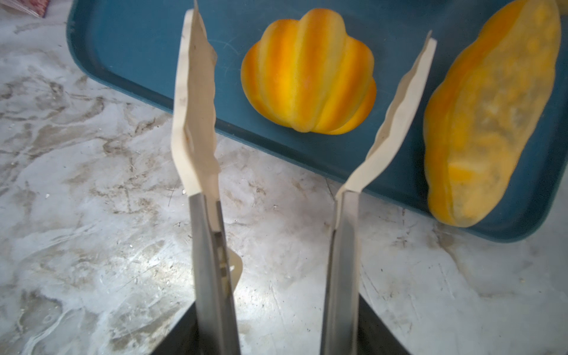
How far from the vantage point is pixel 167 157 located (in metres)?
0.16

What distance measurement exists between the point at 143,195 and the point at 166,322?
9.7 centimetres

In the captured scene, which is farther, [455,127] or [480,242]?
[480,242]

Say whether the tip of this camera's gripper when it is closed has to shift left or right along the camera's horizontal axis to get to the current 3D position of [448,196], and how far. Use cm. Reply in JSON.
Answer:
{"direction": "right", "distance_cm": 11.0}

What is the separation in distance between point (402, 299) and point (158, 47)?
271mm

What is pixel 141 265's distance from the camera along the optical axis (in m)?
0.16

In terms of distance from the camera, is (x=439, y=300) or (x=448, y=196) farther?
(x=439, y=300)

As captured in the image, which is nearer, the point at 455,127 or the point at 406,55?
the point at 455,127

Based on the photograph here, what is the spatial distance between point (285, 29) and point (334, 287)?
0.12m

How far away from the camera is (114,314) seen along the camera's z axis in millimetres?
160

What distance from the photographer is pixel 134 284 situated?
160 millimetres

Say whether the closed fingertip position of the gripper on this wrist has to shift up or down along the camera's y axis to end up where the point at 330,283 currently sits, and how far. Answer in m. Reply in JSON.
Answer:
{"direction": "up", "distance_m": 0.017}

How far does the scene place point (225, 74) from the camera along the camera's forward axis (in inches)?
6.10

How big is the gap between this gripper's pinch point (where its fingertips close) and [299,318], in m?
0.09

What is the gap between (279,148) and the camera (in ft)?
0.51

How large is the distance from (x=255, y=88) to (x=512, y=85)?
15.0cm

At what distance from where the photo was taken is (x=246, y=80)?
0.14m

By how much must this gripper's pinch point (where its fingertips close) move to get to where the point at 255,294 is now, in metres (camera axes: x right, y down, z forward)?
(-0.018, 0.039, 0.066)

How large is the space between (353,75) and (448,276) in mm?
170

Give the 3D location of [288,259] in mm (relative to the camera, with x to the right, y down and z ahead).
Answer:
(7, 63, 161)

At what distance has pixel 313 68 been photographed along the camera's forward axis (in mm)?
108

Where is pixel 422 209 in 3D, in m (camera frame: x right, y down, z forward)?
(0.109, 0.024, 0.152)

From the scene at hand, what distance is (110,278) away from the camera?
6.28 inches

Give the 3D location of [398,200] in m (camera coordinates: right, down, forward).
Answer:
(0.091, 0.018, 0.154)

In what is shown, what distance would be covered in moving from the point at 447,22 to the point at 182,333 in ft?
0.81
